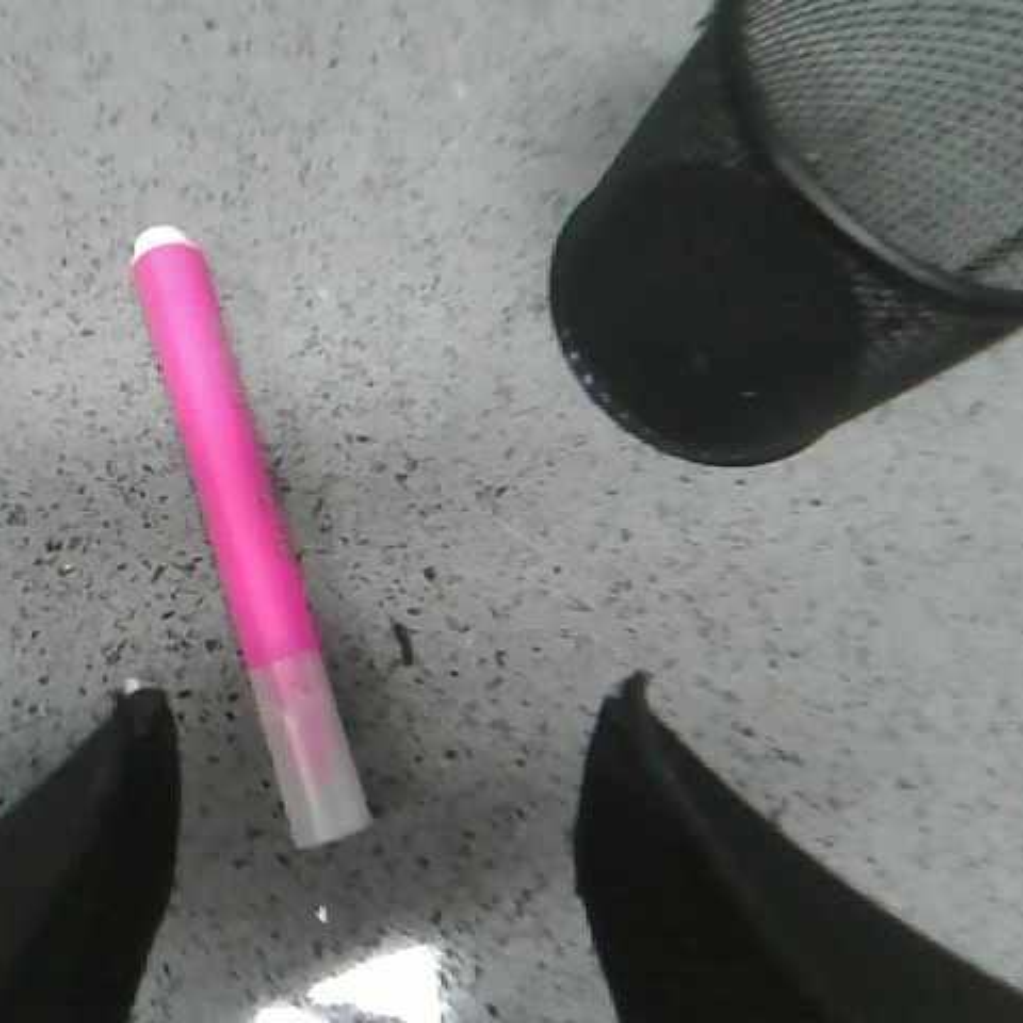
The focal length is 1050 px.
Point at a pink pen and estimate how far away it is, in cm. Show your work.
Position in the image: (258, 574)
Edges: (160, 226), (334, 839)
Size in the image = √((334 - 160)² + (839 - 226)²) = 637 px
Physical size ≈ 13.3 cm
Depth = focal length · physical size / size in the image = 1050 · 13.3 / 637 = 21.9 cm
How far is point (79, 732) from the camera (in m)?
0.21
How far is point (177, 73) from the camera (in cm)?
25.5
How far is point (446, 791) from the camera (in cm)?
22.0
